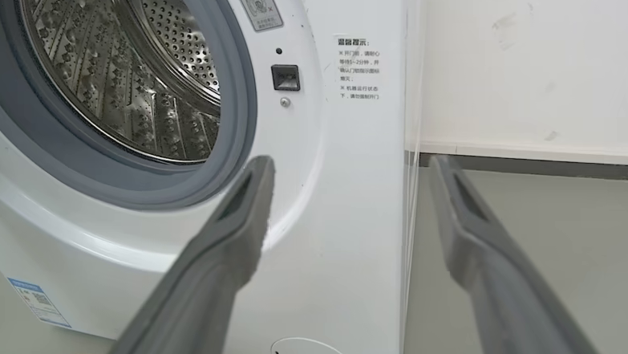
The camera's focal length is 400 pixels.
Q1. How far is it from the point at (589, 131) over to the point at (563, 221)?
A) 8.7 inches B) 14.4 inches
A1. A)

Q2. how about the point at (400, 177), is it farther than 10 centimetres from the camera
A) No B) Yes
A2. B)

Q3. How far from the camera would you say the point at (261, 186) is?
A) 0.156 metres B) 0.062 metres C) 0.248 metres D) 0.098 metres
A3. D)

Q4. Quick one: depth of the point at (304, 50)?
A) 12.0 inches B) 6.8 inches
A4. A)

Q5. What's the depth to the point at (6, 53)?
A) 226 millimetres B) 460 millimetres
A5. B)

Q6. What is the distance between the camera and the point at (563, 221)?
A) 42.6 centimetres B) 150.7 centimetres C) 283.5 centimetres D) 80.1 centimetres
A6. D)

